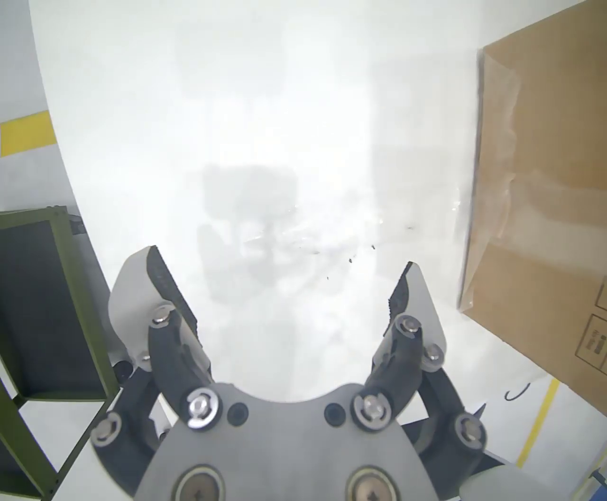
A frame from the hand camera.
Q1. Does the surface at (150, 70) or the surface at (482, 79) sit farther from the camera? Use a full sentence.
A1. Measured from the camera, the farther of the surface at (150, 70) and the surface at (482, 79) is the surface at (482, 79).

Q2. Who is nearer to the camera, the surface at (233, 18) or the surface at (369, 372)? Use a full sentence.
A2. Of the surface at (233, 18) and the surface at (369, 372), the camera is closer to the surface at (233, 18).

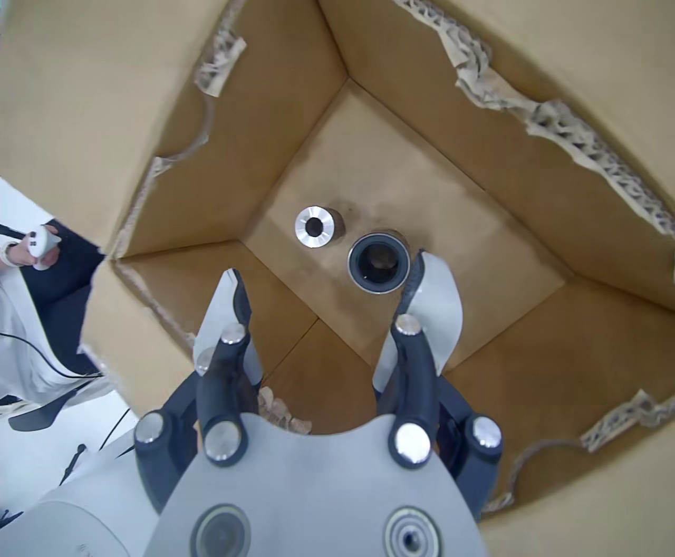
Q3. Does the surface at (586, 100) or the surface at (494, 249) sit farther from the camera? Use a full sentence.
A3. Measured from the camera, the farther of the surface at (586, 100) and the surface at (494, 249) is the surface at (494, 249).

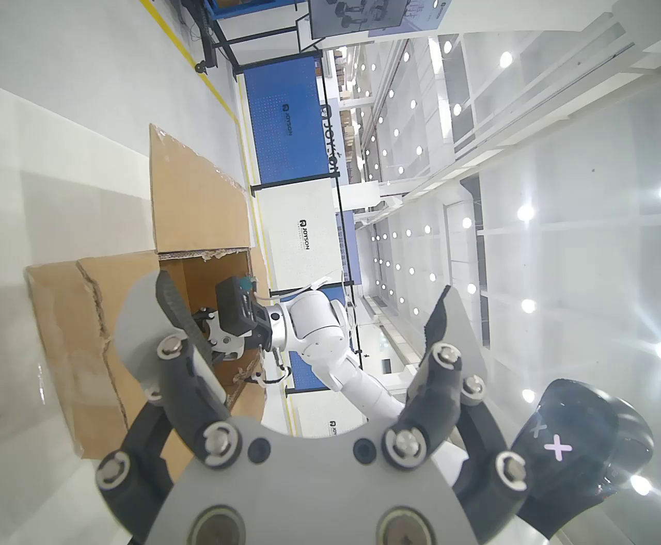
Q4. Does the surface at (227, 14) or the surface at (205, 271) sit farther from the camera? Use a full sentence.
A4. Measured from the camera, the farther of the surface at (227, 14) and the surface at (205, 271) is the surface at (227, 14).

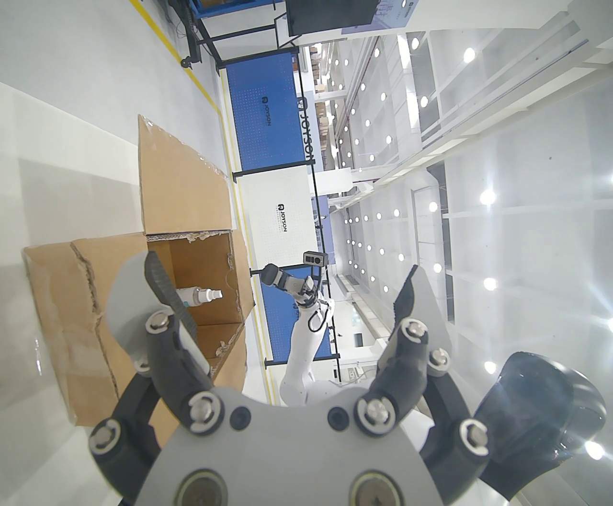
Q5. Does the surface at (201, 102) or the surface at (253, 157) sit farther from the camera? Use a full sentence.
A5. Measured from the camera, the farther of the surface at (201, 102) and the surface at (253, 157) is the surface at (253, 157).

